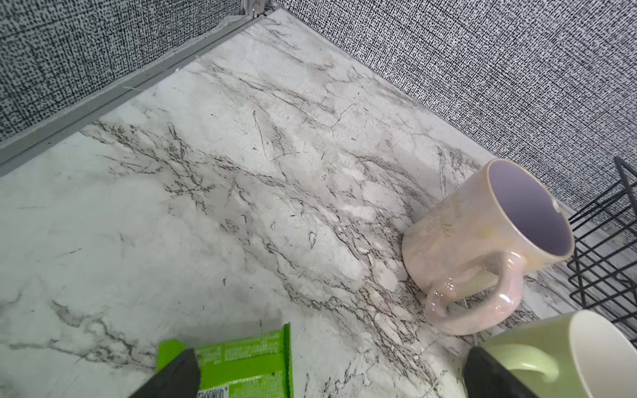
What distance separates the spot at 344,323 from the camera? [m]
0.221 meters.

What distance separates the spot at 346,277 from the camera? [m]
0.245 meters.

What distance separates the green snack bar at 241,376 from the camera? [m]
0.167 meters.

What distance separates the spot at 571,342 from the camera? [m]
0.158 meters.

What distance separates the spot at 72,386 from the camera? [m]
0.150 meters.

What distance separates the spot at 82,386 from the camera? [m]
0.151 meters.

